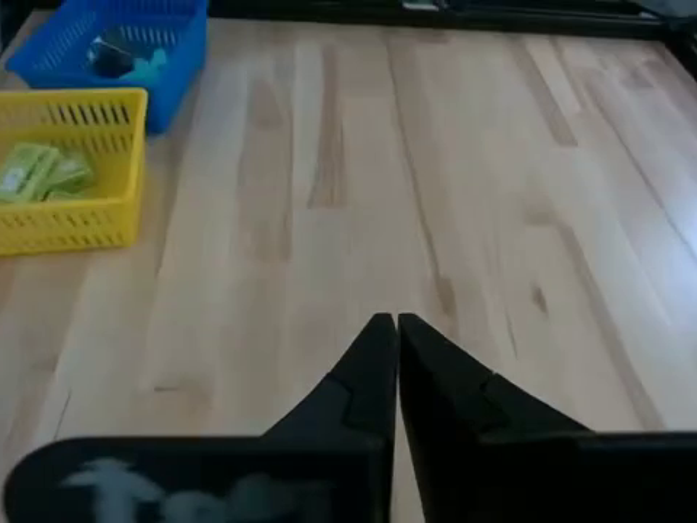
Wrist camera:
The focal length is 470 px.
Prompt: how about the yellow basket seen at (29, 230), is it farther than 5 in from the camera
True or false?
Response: true

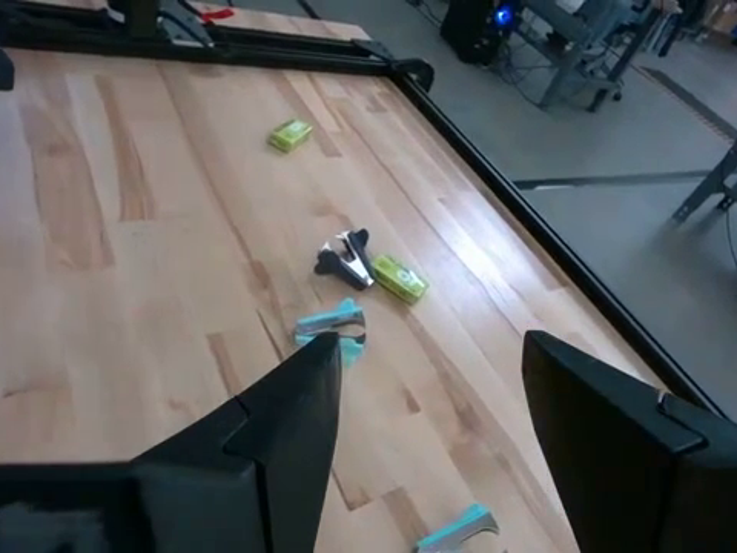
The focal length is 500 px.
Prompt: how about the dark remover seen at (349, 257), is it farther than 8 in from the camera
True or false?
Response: true

